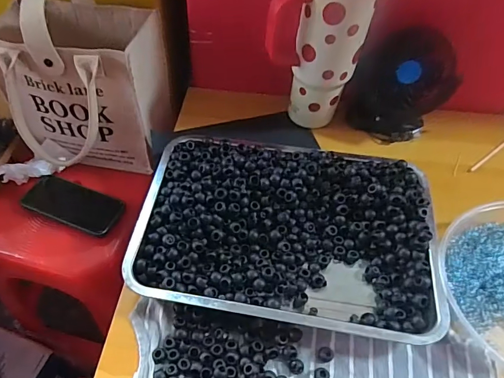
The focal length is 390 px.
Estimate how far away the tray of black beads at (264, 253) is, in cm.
48.1
